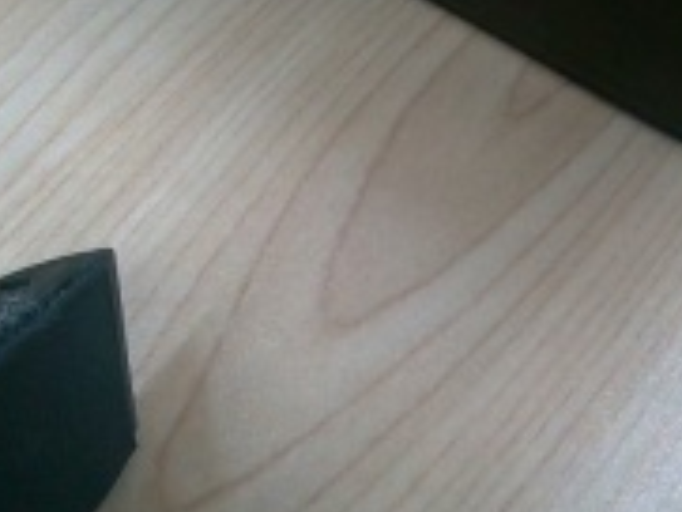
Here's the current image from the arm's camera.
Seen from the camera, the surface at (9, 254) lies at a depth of 4 inches.
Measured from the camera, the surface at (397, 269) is 4 inches away.
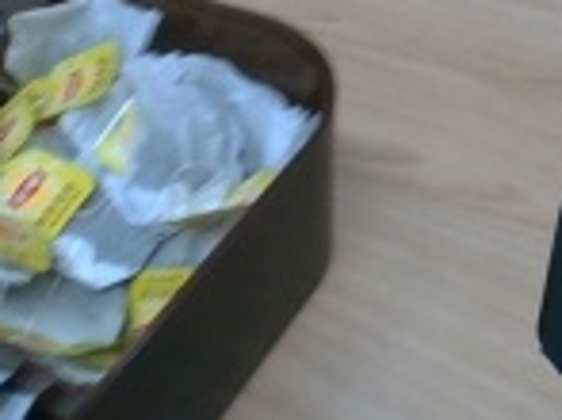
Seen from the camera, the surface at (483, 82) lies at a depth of 13 inches.
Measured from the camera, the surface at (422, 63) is 13 inches away.
